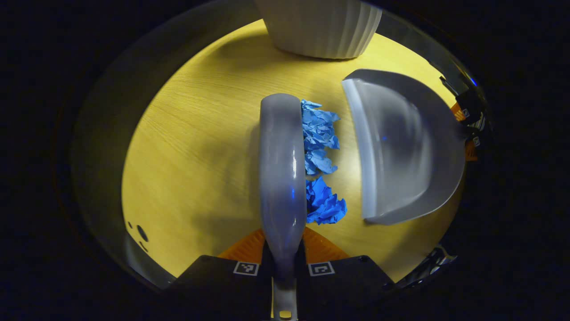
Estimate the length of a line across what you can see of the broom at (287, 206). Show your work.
True span ≈ 3.6 cm
Opposite edges: (260, 207), (306, 206)
Span in pixels = √((306 - 260)² + (207 - 206)²) = 46 px
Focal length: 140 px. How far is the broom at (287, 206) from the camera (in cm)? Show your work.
Depth = focal length × true span / span in pixels = 140 × 3.6 / 46 = 11.0 cm
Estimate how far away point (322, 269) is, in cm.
6.2
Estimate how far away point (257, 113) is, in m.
0.162
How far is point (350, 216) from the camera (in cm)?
15.1
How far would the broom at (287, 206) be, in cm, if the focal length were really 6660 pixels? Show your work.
Depth = focal length × true span / span in pixels = 6660 × 3.6 / 46 = 521.2 cm
